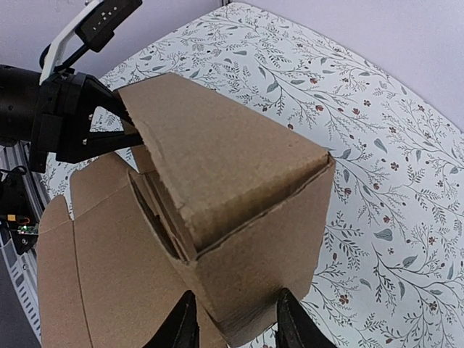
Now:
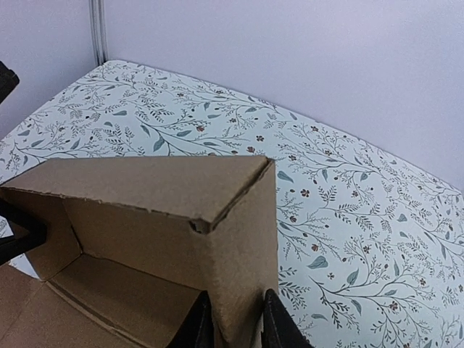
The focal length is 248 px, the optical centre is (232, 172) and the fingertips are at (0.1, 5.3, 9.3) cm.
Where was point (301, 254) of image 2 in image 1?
[373, 220]
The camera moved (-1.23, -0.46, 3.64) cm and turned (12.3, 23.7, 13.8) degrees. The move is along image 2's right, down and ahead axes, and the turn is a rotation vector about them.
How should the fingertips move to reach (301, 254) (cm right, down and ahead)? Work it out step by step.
In image 1: (373, 220)
Lens distortion: too large to triangulate
Depth by eye ≈ 33.2 cm
Right of the camera ≈ 9.9 cm
Down from the camera ≈ 11.7 cm
From the fingertips = (right, down, depth) - fingertips = (9.9, 11.7, 33.2) - (0.1, 5.3, 9.3) = (9.8, 6.4, 23.9) cm
Is that point where the fingertips would close? no
